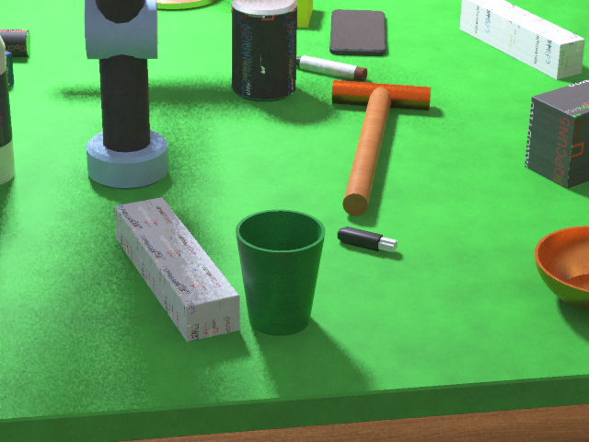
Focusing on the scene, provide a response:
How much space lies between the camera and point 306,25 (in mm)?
1859

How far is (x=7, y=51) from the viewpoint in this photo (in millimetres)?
1741

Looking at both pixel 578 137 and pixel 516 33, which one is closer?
pixel 578 137

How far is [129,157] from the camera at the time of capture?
143.9cm

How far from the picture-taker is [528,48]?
175.3cm

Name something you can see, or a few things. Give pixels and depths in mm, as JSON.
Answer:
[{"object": "marker", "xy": [331, 68], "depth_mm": 1714}, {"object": "box", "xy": [524, 37], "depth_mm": 1756}]

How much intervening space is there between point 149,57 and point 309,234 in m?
0.29

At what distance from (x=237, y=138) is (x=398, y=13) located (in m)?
0.45

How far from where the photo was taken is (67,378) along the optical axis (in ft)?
3.80

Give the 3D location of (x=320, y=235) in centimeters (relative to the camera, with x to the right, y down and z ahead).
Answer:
(2.2, 1.2, 120.6)

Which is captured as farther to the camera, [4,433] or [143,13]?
[143,13]

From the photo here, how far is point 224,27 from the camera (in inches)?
73.22

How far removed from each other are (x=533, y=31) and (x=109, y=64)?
0.58 m

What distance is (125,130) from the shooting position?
1.44 m

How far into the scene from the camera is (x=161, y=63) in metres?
1.75

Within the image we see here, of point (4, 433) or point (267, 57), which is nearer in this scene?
point (4, 433)

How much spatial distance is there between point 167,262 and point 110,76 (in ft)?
0.81

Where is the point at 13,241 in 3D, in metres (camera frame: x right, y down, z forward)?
(-0.263, 0.019, 1.355)
